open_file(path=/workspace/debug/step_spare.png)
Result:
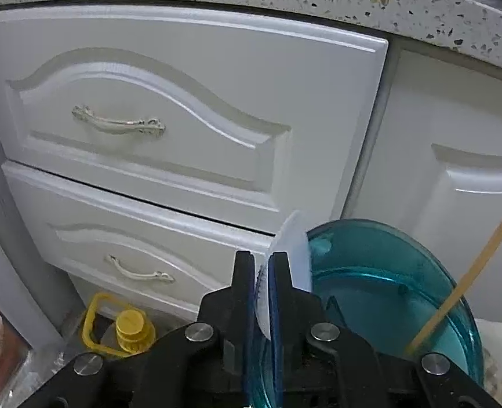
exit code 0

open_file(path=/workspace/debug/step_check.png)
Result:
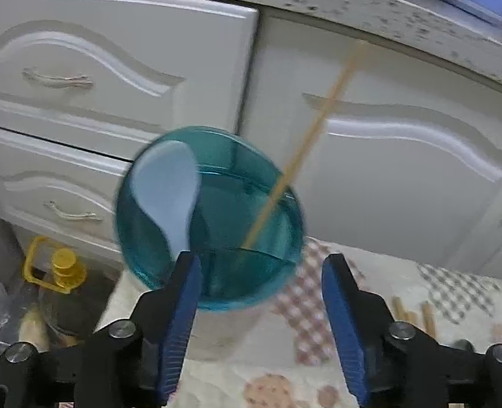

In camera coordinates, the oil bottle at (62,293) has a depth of 49.7 centimetres.
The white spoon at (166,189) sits 23.9 centimetres from the camera.
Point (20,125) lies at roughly 42.6 centimetres from the camera.
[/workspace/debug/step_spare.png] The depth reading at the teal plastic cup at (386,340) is 18.2 centimetres.
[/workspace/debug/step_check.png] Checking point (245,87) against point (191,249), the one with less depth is point (191,249).
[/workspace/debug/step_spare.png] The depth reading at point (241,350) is 8.0 centimetres.
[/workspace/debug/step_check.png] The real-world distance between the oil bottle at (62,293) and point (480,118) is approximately 62.9 centimetres.
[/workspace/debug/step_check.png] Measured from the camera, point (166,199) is 24.1 centimetres away.
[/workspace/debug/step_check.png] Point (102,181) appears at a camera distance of 45.3 centimetres.
